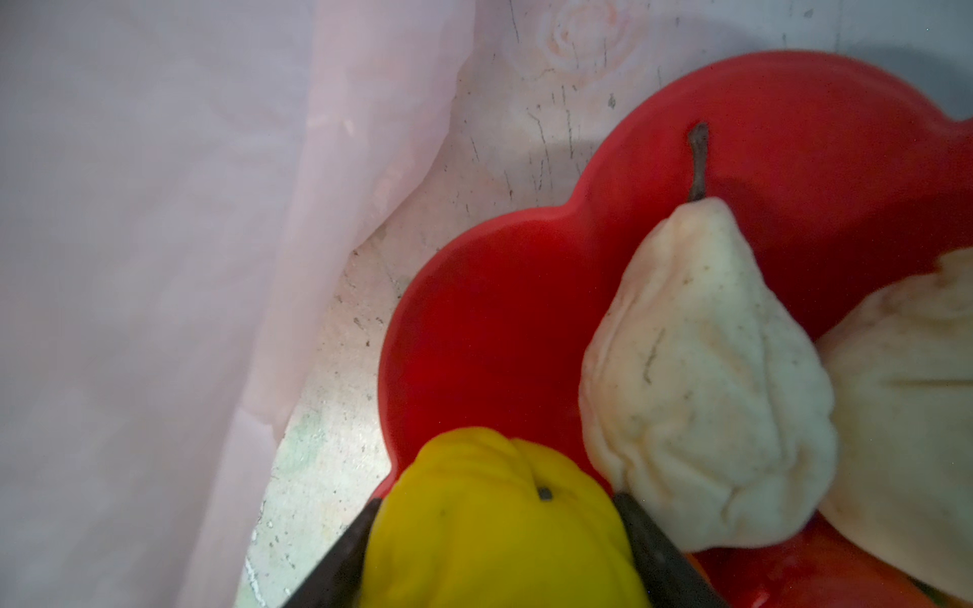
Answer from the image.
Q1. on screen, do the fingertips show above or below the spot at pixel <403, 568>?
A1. In the shot, the fingertips are above the spot at pixel <403, 568>.

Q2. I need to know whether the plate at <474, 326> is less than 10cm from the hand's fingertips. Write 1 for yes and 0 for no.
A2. 1

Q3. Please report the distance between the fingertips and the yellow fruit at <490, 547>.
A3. I'd put it at 3.1cm.

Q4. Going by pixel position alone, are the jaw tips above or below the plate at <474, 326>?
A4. The jaw tips appear below the plate at <474, 326> in the picture.

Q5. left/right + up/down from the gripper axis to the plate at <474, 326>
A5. Shift 0.6cm left and 3.4cm up.

